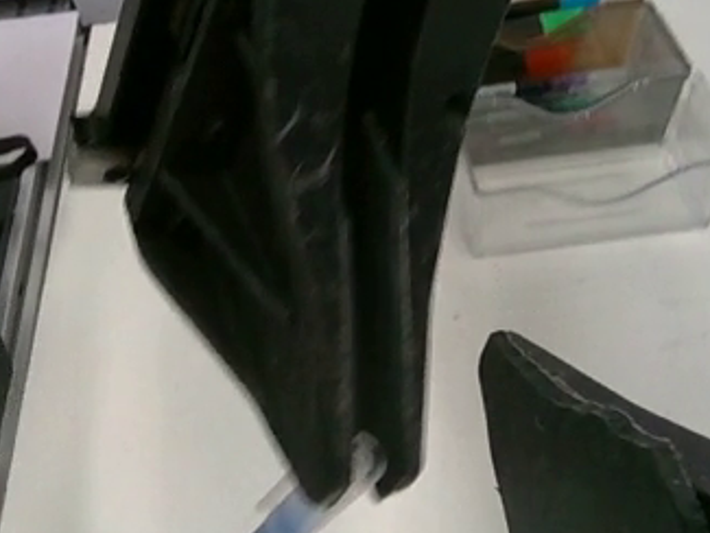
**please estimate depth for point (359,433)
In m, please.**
0.184 m

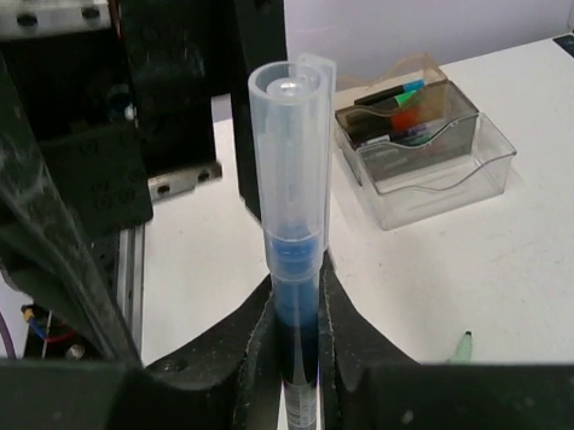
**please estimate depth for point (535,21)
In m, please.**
0.757 m

